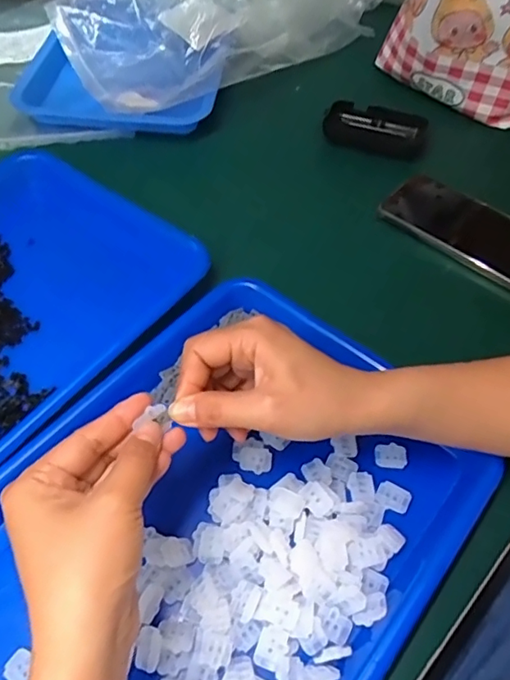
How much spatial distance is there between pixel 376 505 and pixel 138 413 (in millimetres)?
171

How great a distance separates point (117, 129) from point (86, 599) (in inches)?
19.03

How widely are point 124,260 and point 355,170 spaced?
29.6 cm

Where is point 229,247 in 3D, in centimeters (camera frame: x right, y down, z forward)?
(-2.9, -11.0, 63.3)

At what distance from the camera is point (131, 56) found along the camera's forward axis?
0.66 metres

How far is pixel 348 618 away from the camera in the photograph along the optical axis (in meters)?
0.31

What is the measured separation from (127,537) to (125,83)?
1.803 ft

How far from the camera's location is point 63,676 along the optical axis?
0.695 feet

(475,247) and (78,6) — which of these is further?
(475,247)

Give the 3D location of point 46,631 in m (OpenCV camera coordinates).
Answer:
(-0.086, 0.120, 0.221)

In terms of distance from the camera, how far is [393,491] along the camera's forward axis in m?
0.36

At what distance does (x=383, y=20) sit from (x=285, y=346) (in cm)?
60.4

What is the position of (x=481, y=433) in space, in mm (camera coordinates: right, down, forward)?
(138, 57, 327)

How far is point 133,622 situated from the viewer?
0.803ft

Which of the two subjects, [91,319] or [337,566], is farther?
[91,319]

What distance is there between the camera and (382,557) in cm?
32.9

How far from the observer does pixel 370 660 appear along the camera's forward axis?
0.30 metres

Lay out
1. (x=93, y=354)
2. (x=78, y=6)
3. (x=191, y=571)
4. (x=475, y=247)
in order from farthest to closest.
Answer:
(x=475, y=247)
(x=78, y=6)
(x=93, y=354)
(x=191, y=571)

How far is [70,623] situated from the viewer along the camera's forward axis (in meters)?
0.22

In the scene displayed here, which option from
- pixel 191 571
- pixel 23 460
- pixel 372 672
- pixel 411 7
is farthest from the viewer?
pixel 411 7

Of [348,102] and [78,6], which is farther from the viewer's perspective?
[78,6]

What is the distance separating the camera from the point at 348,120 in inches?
23.00

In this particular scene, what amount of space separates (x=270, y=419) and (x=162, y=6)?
1.998 ft
